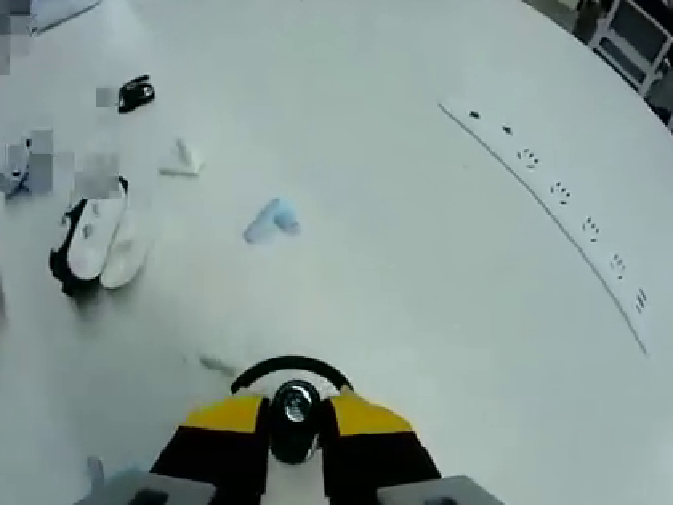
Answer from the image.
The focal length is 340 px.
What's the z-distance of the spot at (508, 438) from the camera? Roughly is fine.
154 mm, roughly.
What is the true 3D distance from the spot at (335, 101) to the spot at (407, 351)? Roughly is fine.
roughly 194 mm
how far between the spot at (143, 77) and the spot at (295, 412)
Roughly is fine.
That's roughly 298 mm.
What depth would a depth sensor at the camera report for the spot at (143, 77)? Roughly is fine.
Around 240 mm.
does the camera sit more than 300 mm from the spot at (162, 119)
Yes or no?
no
